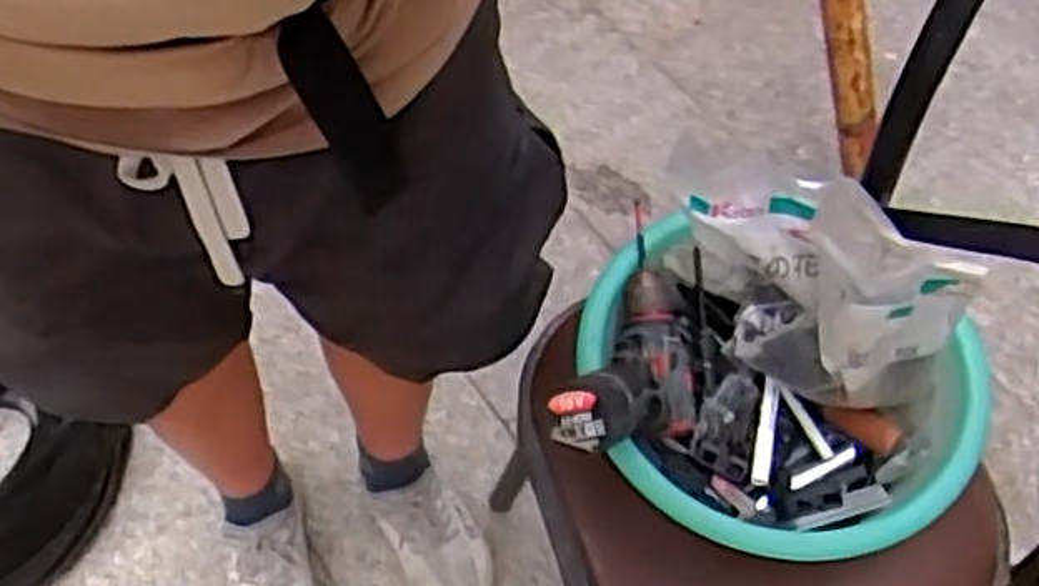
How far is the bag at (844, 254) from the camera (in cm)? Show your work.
Edge pixels: (669, 163), (953, 330)
Real span ≈ 25.9 cm
Span in pixels = √((953 - 669)² + (330 - 163)²) = 329 px
Focal length ≈ 1050 px
Depth = focal length · real span / span in pixels = 1050 · 25.9 / 329 = 82.7 cm
